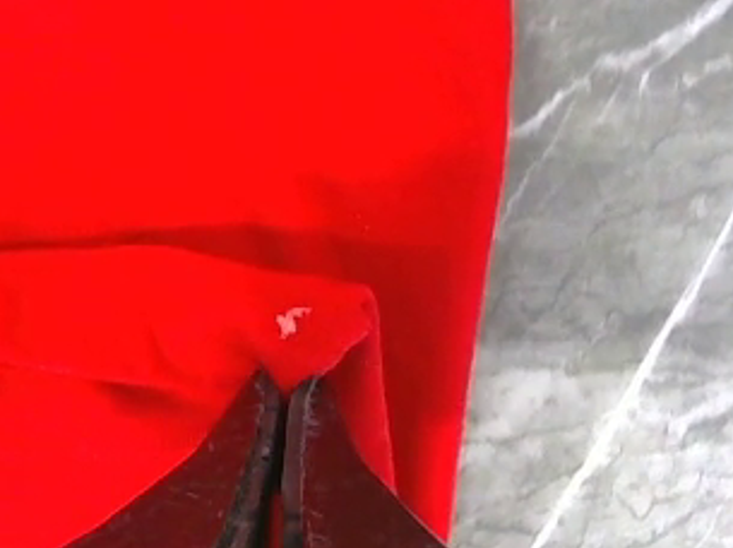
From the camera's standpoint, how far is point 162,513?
3.46 inches

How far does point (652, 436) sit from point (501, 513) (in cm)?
3.8

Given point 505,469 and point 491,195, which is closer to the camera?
point 491,195

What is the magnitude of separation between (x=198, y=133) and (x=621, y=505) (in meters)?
0.130

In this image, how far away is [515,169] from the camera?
0.627 feet

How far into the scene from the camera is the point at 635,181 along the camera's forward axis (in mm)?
196

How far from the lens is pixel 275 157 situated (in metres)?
0.172

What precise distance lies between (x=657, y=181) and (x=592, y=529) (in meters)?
0.083

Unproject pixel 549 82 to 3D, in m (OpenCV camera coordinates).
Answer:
(0.036, -0.037, 0.187)

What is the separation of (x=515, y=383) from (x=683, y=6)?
8.4 cm

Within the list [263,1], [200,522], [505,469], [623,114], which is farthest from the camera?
[505,469]

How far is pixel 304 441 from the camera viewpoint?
4.37 inches

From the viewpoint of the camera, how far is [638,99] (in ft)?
0.626

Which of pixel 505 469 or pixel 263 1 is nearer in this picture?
pixel 263 1

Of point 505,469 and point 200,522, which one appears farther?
point 505,469

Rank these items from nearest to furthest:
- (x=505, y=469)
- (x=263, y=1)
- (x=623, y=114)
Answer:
(x=263, y=1), (x=623, y=114), (x=505, y=469)

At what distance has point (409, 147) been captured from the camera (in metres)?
0.175

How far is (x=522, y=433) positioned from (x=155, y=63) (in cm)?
11.2

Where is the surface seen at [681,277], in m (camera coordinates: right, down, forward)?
(0.067, 0.001, 0.205)

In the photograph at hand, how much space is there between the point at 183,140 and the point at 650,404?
0.389ft

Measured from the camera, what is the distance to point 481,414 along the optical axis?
208 mm

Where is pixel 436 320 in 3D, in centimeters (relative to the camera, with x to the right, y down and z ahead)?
(1.4, 0.9, 18.7)

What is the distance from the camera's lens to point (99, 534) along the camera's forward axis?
0.272ft
